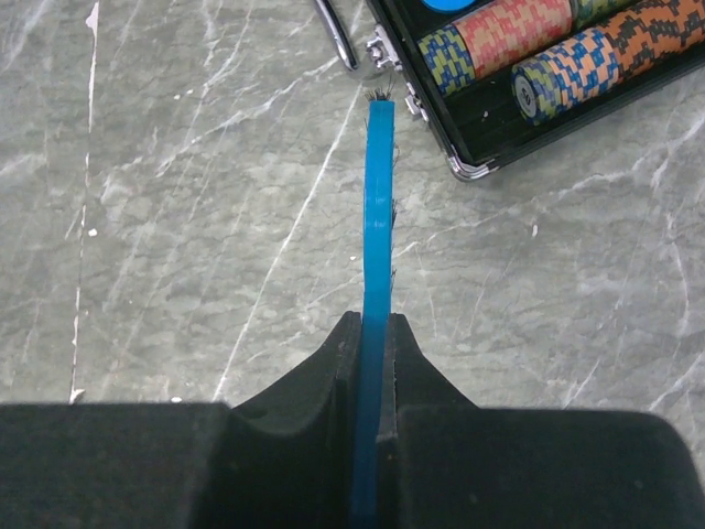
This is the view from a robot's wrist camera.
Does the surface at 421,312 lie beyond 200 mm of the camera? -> yep
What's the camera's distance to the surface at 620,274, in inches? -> 12.3 in
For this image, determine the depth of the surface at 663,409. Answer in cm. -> 30.9 cm
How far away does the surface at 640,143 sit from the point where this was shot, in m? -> 0.310 m
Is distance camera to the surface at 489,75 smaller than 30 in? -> yep
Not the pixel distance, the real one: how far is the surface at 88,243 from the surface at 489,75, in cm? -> 31.9 cm
